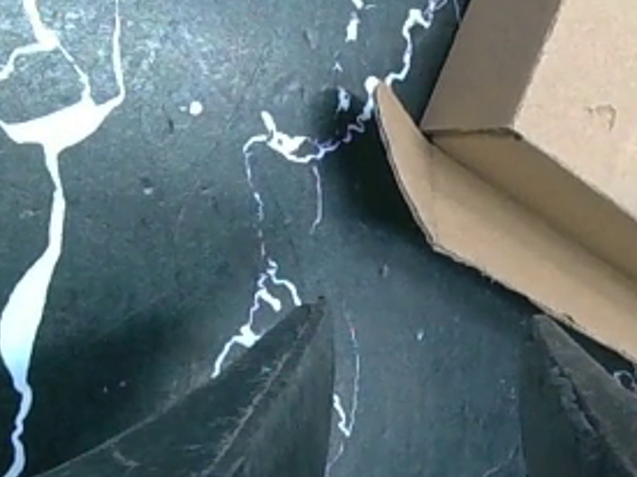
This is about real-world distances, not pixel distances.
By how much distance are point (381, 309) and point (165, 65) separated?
0.221 feet

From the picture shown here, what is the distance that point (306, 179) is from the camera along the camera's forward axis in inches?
7.23

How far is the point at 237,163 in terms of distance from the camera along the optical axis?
17.6 centimetres

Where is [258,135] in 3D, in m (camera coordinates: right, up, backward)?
(-0.011, 0.020, -0.178)

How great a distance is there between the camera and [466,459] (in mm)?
210

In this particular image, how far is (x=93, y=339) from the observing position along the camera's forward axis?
165 millimetres

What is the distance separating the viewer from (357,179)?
0.189 metres

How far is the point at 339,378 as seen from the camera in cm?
19.1

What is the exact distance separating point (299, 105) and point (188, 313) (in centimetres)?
4.6

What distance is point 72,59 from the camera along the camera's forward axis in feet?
0.524

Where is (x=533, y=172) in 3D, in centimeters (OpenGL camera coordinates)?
(4.4, 1.4, -18.3)

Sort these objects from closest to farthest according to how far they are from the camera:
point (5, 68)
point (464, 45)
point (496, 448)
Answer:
point (5, 68), point (464, 45), point (496, 448)

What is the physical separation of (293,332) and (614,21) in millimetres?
97

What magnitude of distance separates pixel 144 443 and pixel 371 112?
0.361ft

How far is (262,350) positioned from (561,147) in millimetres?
80

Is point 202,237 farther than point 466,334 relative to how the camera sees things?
No

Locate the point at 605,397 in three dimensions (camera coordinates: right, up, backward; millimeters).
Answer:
(33, -18, -102)

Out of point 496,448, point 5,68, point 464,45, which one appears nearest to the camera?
point 5,68

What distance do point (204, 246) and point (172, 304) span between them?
0.040ft

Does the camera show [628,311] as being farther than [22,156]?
Yes

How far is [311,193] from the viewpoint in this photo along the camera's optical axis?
0.604 ft

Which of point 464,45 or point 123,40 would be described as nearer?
point 123,40

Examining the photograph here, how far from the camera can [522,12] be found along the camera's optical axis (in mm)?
181
